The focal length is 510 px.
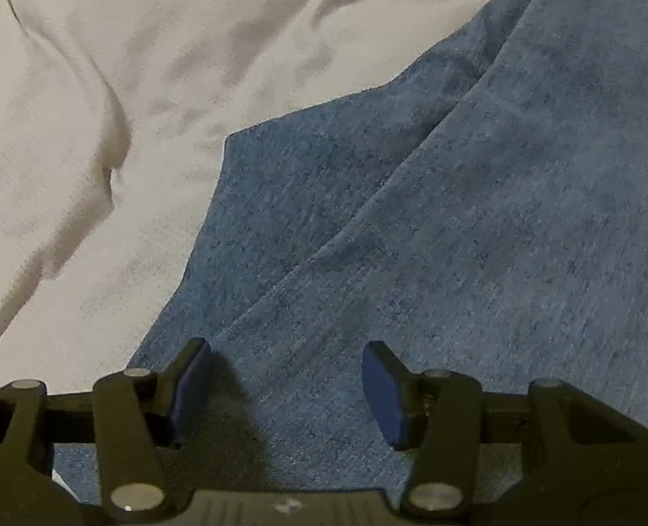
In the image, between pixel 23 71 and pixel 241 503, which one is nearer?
pixel 241 503

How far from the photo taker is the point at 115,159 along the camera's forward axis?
0.849 feet

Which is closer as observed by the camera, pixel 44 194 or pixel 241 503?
pixel 241 503

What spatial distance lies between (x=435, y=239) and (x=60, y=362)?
0.169 meters

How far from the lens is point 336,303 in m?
0.171

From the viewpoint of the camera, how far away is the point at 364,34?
0.906 ft

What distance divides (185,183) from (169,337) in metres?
0.096

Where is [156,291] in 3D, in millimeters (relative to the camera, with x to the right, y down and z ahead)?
(-72, 13, 212)

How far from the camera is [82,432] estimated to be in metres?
0.091

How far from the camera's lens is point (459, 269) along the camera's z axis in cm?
17.7

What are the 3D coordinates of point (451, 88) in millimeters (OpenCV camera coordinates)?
(57, -77, 213)

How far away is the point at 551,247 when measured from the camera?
18.2 centimetres

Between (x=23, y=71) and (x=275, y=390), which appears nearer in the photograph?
(x=275, y=390)

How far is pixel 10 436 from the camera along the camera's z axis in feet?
0.235

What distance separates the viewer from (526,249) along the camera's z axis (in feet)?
0.595

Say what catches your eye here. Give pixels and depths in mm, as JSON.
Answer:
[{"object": "white duvet", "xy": [58, 32], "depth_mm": 291}]

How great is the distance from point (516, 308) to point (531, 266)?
0.059ft

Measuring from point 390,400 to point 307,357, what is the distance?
2.23 inches
